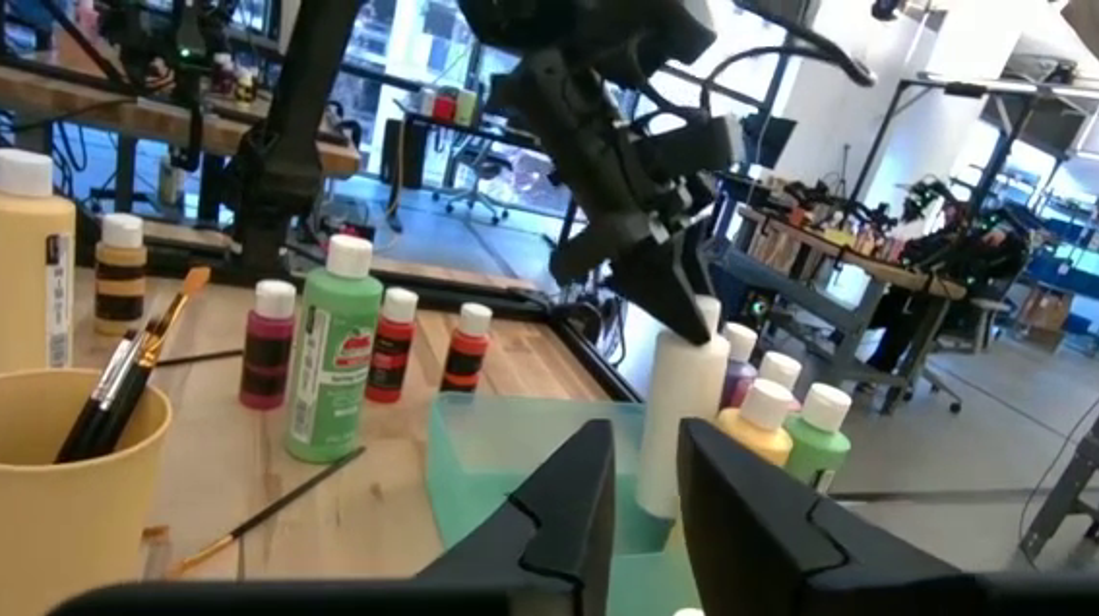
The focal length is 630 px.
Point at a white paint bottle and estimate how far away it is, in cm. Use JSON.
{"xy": [659, 427], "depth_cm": 43.4}
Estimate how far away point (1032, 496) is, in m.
3.06
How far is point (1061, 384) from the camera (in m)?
5.41
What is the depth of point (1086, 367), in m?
5.24
